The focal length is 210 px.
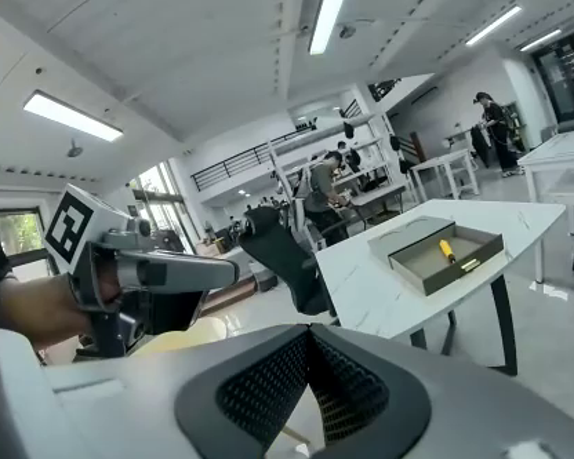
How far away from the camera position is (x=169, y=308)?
21.2cm

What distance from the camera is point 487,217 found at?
49.6cm

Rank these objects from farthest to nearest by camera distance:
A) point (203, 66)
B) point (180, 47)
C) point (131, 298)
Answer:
point (203, 66) > point (180, 47) > point (131, 298)

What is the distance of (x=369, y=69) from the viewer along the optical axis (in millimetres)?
3290

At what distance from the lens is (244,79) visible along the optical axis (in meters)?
2.625

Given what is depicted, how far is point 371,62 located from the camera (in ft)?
10.186

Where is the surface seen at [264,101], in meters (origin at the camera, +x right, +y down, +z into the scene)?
(-0.446, -2.266, 3.348)

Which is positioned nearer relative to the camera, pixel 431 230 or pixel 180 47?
pixel 431 230

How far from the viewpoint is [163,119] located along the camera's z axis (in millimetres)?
2697

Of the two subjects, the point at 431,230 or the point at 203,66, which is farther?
the point at 203,66

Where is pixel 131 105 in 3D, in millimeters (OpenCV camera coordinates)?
(-1812, -1384, 1905)

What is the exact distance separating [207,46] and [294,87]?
1.949 meters

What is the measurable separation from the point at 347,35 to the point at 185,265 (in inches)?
109.83

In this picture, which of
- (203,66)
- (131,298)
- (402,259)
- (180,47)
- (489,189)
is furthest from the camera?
(489,189)

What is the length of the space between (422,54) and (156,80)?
4.859 metres

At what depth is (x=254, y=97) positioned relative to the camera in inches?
126.34

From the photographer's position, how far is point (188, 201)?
5329mm

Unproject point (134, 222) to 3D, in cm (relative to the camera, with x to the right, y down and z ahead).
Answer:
(-17.4, -0.7, 21.4)

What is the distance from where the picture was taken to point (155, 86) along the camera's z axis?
198.3cm

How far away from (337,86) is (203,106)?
2.404m

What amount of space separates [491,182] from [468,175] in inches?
17.48

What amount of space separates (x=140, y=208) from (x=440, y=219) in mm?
5912

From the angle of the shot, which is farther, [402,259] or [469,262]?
[402,259]
